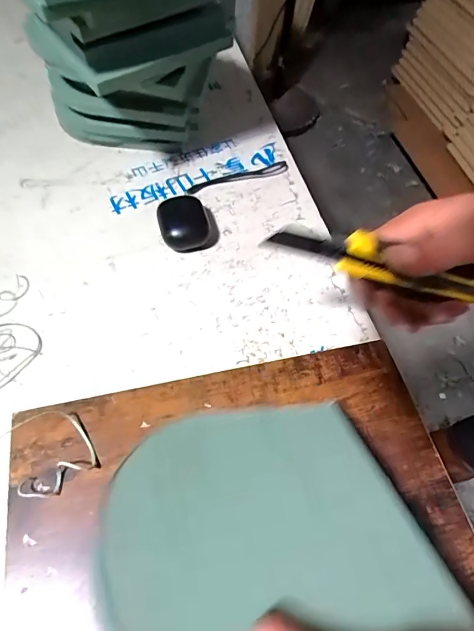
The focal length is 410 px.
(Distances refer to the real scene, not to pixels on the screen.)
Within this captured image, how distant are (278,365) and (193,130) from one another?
31.4 centimetres

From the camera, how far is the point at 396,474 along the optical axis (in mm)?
316

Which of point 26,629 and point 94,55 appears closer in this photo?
point 26,629

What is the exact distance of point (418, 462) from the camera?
0.321 m

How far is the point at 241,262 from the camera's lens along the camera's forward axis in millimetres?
420

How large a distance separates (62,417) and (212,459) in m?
0.152

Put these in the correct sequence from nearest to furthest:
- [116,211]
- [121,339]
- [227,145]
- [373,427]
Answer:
[373,427] → [121,339] → [116,211] → [227,145]

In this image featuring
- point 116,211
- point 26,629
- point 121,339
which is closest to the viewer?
point 26,629

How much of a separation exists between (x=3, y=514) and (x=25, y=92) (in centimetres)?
52.7

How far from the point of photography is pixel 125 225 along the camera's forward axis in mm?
439

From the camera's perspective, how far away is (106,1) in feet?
0.986

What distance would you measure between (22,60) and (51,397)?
513mm

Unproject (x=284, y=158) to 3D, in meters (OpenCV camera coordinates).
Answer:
(0.058, -0.193, 0.506)

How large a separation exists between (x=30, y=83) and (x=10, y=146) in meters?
0.147

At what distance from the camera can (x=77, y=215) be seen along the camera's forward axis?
17.48 inches

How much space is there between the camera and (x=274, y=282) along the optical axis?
40.7 centimetres

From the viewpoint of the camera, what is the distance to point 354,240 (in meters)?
0.260

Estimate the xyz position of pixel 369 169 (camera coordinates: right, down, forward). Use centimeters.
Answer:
(58.2, -64.2, 180.9)

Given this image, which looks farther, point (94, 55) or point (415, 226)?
point (94, 55)

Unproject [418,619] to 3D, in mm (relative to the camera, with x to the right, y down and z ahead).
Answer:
(84, 142, 191)

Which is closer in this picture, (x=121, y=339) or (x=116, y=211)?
(x=121, y=339)

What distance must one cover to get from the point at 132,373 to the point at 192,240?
5.64 inches

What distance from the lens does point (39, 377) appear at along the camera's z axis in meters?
0.346
